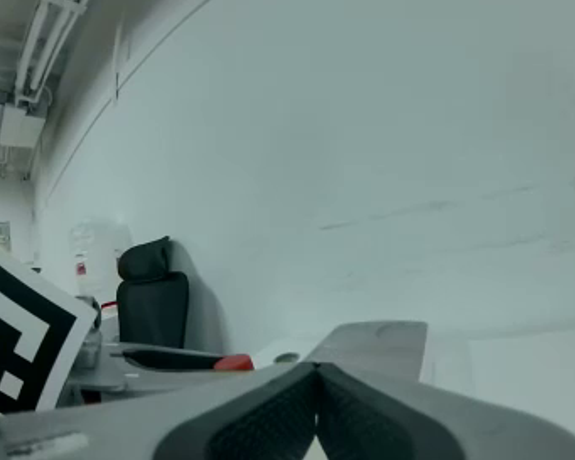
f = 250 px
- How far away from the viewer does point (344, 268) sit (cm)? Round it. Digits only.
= 64
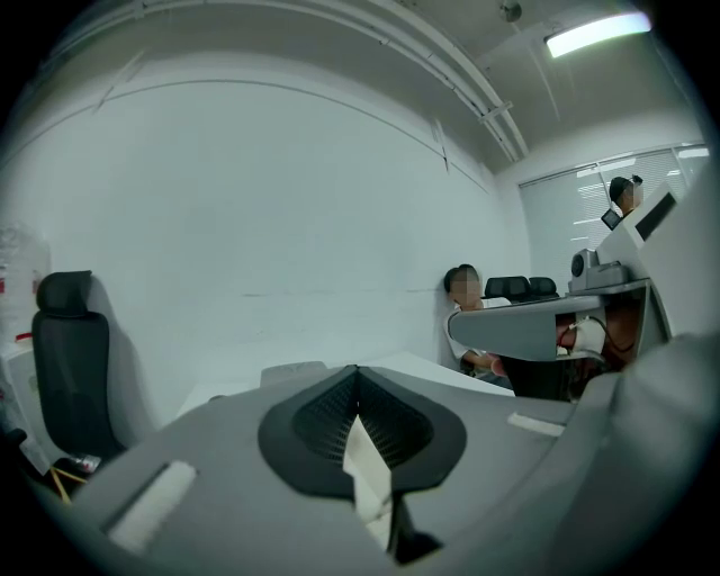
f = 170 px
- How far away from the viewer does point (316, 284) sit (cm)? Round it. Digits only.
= 64
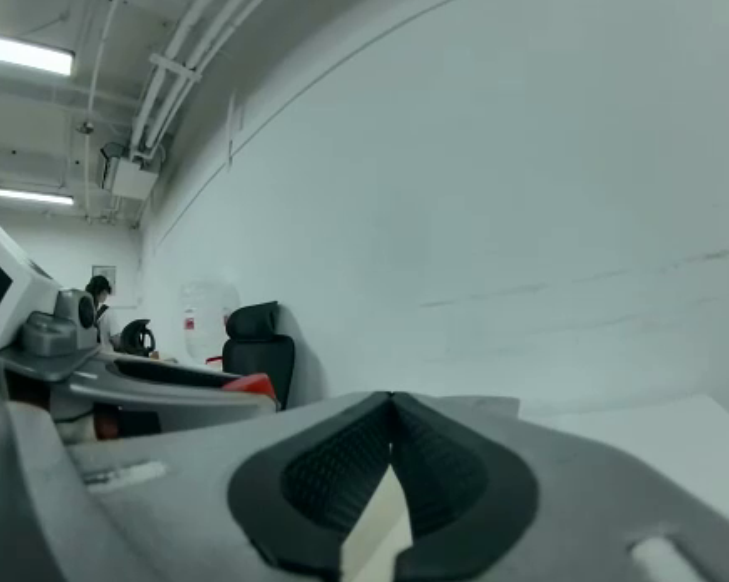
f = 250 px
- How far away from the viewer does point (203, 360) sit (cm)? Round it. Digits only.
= 123
